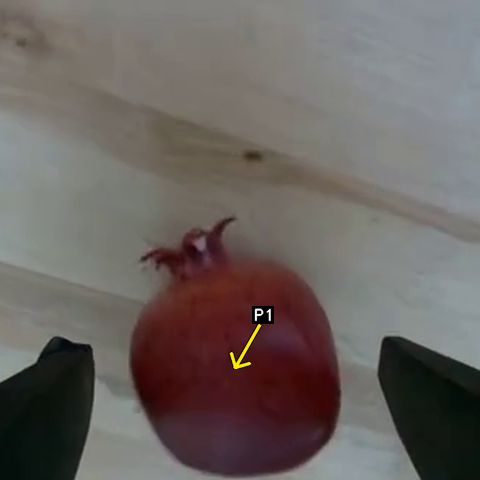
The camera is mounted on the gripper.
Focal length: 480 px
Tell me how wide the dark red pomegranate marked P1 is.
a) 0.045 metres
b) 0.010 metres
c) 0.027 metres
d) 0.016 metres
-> a
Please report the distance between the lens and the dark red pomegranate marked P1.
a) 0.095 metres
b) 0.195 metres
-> a
